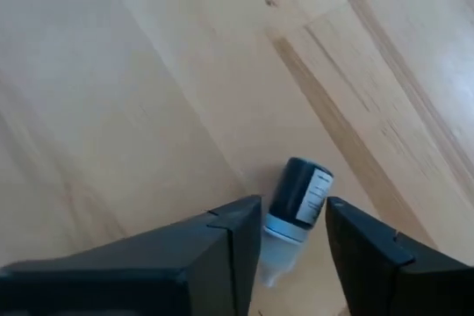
From where this photo was taken, how far away is the bottle at pixel (306,179), in cm?
9.4 cm
Edge to edge, how wide is the bottle at pixel (306,179), in cm?
1.5 cm
What would the bottle at pixel (306,179) measure tip to tip, in cm?
4.7 cm
